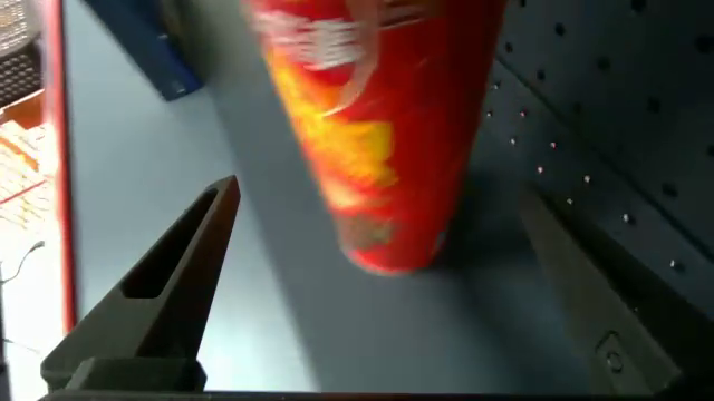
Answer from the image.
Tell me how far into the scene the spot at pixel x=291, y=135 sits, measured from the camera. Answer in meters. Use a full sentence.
In this image, the depth of the spot at pixel x=291, y=135 is roughly 0.298 m.

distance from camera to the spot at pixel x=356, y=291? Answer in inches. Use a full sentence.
In this image, the depth of the spot at pixel x=356, y=291 is roughly 8.7 in.

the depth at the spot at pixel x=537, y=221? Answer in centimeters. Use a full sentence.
The estimated depth of the spot at pixel x=537, y=221 from the camera is 10.8 cm.

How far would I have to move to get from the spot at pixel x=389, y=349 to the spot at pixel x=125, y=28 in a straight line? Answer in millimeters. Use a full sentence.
The distance separating the spot at pixel x=389, y=349 and the spot at pixel x=125, y=28 is roughly 277 mm.

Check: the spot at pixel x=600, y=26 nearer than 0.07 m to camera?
No

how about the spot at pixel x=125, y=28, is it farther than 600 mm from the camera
No

